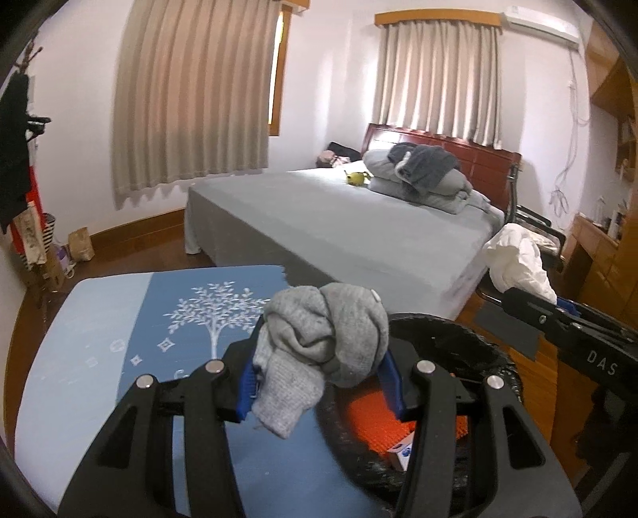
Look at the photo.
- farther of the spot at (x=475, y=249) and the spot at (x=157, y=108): The spot at (x=157, y=108).
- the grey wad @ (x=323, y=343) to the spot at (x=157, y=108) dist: 225 centimeters.
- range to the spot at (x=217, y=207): 123 centimeters.
